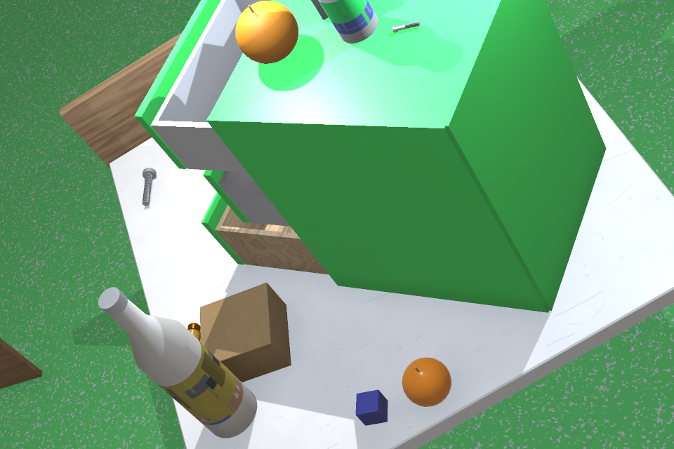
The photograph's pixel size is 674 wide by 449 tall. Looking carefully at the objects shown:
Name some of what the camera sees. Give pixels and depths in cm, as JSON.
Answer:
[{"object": "cube", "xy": [371, 407], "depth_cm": 142.8}]

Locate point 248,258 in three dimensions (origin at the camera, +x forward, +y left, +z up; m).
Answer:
(1.683, 0.131, -0.050)

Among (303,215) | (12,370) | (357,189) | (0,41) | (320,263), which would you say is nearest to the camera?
(357,189)

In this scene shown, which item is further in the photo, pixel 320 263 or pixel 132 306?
pixel 320 263

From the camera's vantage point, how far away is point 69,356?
2.783 metres

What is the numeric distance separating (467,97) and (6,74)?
277.1cm

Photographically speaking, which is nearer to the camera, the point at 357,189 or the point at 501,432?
the point at 357,189

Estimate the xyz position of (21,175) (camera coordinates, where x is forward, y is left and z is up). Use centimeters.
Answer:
(331.5, 91.7, 14.4)

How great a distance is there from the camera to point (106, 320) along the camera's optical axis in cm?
280.2

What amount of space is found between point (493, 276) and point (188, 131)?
0.418m

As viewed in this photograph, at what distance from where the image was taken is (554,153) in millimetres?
1405

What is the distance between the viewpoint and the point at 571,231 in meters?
1.469

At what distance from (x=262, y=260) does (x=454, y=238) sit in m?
0.395

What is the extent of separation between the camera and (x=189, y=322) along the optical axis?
1.695 meters

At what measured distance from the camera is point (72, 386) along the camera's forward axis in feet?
8.922

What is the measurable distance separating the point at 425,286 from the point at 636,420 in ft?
2.429

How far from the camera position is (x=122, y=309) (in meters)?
1.347

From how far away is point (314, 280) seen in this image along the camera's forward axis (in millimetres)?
1636
